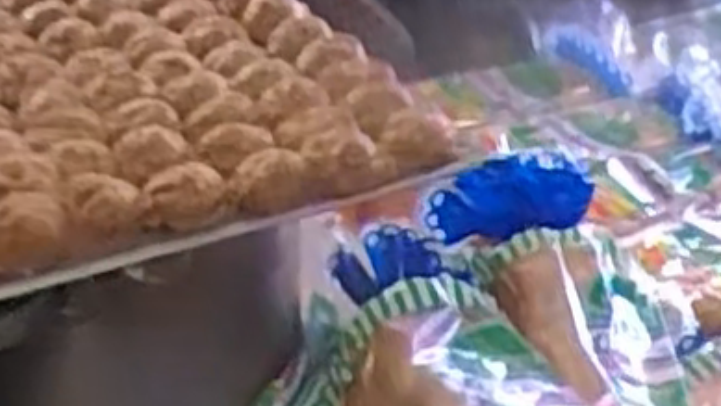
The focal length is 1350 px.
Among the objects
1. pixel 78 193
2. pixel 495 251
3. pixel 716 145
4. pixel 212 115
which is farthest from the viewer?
pixel 716 145

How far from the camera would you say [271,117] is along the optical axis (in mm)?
823

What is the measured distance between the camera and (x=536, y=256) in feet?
3.03

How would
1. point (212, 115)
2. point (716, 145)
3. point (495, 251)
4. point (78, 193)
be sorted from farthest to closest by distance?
point (716, 145) > point (495, 251) > point (212, 115) > point (78, 193)

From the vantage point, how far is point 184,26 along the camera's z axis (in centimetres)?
99.1

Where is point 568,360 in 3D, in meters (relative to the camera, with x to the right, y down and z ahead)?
(0.137, 0.104, 0.882)

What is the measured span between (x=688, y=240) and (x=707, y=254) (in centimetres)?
2.3

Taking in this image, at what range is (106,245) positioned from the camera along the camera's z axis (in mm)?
722

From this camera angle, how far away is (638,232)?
1102mm

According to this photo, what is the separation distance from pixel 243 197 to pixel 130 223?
0.213 ft

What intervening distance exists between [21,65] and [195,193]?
208mm

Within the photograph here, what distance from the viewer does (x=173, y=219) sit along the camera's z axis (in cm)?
76.2

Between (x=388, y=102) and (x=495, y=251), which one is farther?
(x=495, y=251)

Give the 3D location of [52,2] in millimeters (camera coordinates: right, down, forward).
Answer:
(-223, -146, 1004)

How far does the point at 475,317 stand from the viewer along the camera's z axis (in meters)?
0.87

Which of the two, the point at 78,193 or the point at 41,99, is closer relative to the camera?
the point at 78,193

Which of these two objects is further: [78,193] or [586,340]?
[586,340]

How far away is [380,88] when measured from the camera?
841mm

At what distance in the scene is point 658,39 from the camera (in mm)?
1458

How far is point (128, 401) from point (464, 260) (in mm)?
259

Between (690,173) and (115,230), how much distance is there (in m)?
0.62

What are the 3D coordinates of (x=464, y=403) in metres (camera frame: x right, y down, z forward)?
(0.060, 0.116, 0.777)

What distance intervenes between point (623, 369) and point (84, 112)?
1.257 ft
